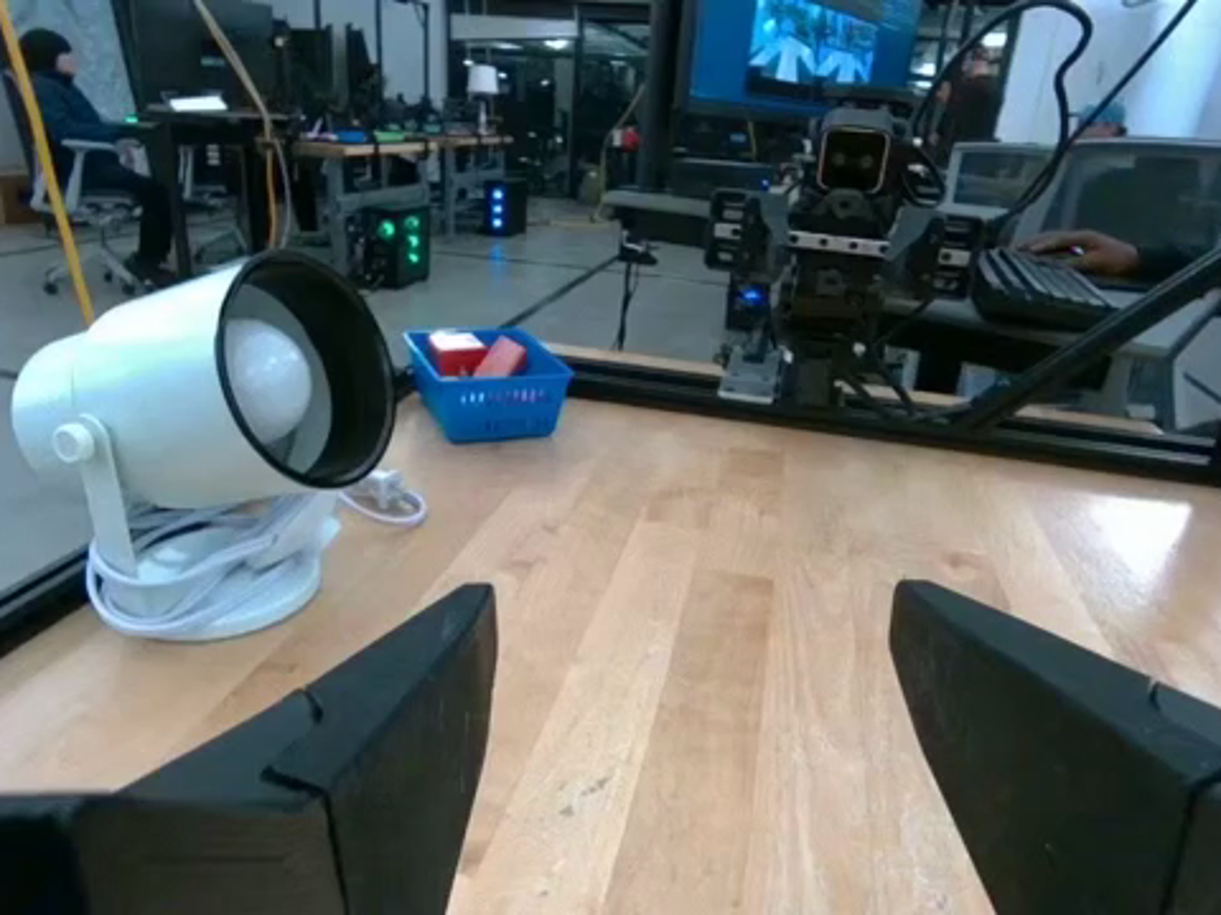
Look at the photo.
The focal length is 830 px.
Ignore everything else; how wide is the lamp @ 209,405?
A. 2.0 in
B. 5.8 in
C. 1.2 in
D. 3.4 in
B
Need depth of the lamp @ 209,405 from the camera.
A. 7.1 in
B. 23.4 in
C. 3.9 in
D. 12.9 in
D
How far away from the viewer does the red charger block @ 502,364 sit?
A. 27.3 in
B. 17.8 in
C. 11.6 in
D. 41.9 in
A
